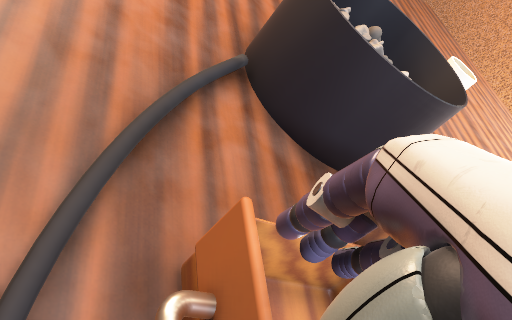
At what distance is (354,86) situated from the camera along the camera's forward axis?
1.529ft

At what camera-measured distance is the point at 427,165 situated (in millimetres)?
100

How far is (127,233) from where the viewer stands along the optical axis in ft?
1.013

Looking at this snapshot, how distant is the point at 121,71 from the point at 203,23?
0.630 feet

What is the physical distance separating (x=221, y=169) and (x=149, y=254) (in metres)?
0.125

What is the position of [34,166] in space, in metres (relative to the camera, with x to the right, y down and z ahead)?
(-0.151, 0.004, 0.298)

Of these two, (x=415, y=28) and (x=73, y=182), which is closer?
(x=73, y=182)

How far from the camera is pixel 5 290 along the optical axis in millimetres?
233

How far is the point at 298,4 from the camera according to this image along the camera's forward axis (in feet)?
1.631

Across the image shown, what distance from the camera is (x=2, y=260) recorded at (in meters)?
0.249

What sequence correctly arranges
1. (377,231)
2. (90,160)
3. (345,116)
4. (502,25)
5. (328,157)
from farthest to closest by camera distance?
1. (502,25)
2. (328,157)
3. (345,116)
4. (377,231)
5. (90,160)

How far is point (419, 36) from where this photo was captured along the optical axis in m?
0.651

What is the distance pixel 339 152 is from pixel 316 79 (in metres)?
0.093

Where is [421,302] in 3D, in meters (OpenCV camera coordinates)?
(0.028, 0.024, 0.075)

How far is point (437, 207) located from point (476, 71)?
1700 millimetres

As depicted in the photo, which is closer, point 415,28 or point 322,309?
point 322,309

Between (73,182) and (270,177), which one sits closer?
(73,182)

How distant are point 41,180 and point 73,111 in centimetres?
7.5

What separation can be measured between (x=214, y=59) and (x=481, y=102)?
1.048 metres

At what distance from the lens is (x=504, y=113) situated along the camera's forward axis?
1.398 meters

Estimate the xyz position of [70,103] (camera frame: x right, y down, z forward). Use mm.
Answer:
(-149, -45, 352)

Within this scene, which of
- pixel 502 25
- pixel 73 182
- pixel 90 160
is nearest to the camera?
pixel 73 182

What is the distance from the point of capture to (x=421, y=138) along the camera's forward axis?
0.118 meters
